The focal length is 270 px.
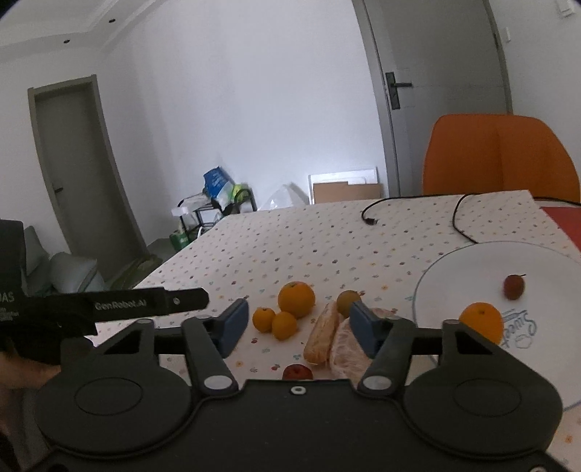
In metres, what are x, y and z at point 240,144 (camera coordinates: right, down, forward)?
(-0.427, -0.710, 1.876)

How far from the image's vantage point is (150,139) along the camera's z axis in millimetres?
2089

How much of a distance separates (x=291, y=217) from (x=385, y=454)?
52.9cm

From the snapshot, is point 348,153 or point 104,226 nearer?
point 348,153

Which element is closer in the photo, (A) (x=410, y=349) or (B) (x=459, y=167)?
(A) (x=410, y=349)

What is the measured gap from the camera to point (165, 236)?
2.60m

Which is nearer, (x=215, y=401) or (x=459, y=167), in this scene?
(x=215, y=401)

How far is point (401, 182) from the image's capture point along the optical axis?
1.63 meters

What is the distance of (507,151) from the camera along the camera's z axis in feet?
1.78

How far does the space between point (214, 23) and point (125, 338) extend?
2.21 m

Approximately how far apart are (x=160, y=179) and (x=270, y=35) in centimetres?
160.8

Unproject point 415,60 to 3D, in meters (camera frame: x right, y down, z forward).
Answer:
(0.687, -1.063, 1.230)

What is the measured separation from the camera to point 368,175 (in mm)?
1677

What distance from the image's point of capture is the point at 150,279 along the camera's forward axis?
43.8 cm

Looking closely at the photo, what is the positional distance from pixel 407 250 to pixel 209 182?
1760mm

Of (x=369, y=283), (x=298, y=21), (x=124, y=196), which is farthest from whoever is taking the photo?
(x=124, y=196)

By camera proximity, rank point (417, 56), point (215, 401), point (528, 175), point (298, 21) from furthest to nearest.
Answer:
point (298, 21) → point (417, 56) → point (528, 175) → point (215, 401)

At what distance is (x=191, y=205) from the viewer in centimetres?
200.9

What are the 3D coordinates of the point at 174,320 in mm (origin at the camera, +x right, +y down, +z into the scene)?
(-161, 103, 316)

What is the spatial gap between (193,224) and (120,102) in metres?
1.51

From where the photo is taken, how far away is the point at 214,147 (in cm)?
195.0

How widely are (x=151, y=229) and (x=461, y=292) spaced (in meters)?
2.88

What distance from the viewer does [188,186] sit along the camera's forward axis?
220.2 centimetres
